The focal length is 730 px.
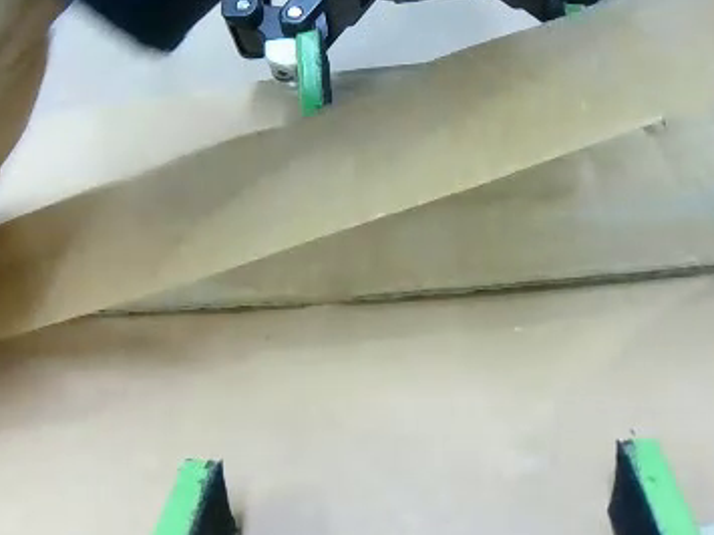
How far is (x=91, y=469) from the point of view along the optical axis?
0.167 m

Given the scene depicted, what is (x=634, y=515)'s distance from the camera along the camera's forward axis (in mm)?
121

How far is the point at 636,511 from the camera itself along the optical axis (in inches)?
4.71

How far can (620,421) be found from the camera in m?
0.156

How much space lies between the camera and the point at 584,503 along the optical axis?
0.473 ft

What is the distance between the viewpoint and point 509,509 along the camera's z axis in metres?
0.145

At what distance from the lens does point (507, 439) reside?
157 mm
